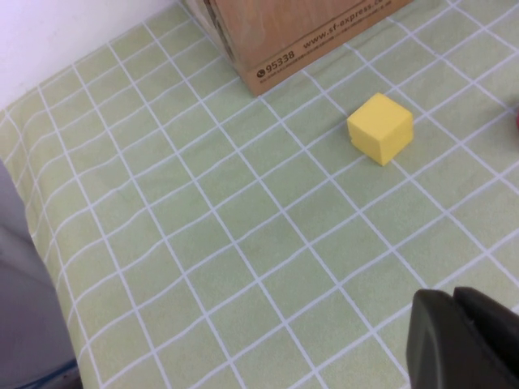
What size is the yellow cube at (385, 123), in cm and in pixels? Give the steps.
True span ≈ 4.8 cm
Edge pixels: (359, 149), (402, 107)
Apparent span = √((402 − 359)² + (149 − 107)²) = 60 px
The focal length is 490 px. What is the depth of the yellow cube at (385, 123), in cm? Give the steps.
Distance = focal length × true span ÷ apparent span = 490 × 4.8 ÷ 60 = 39.2 cm
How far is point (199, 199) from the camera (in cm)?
43.8
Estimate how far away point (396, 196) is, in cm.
38.7
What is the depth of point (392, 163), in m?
0.403
